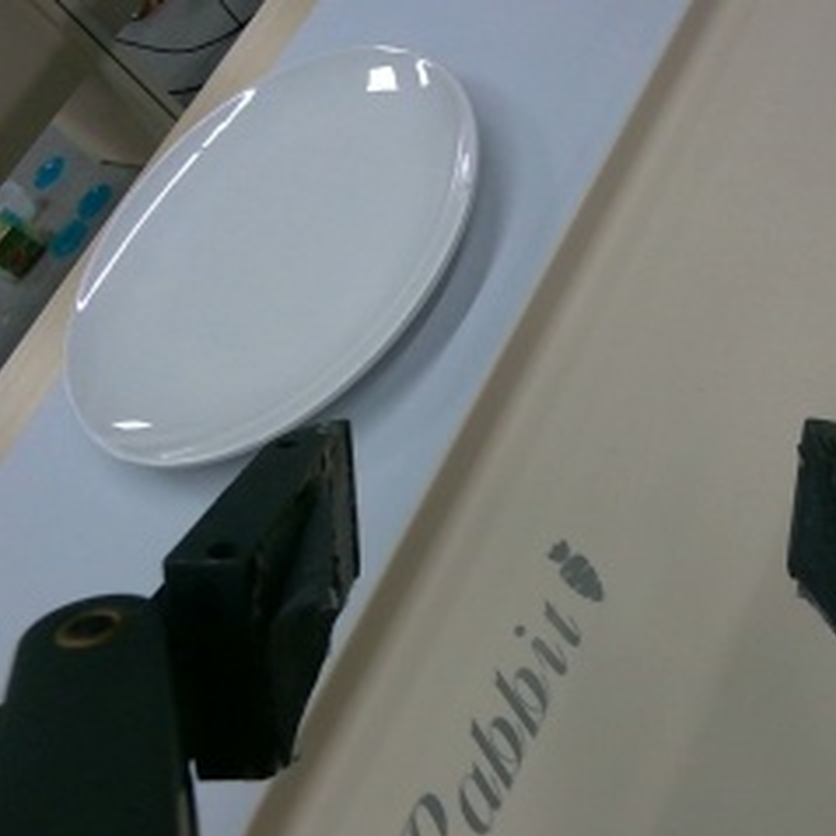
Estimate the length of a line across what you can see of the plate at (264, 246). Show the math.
Physical size ≈ 20.5 cm
Edge pixels: (90, 436), (451, 75)
Size in the image = √((451 − 90)² + (436 − 75)²) = 511 px
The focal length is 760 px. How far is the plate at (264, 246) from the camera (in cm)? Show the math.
Depth = focal length × physical size ÷ size in the image = 760 × 20.5 ÷ 511 = 30.5 cm
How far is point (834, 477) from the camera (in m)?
0.092
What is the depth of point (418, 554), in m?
0.220
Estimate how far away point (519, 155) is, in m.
0.293
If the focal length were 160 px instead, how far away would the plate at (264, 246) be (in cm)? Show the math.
Depth = focal length × physical size ÷ size in the image = 160 × 20.5 ÷ 511 = 6.4 cm
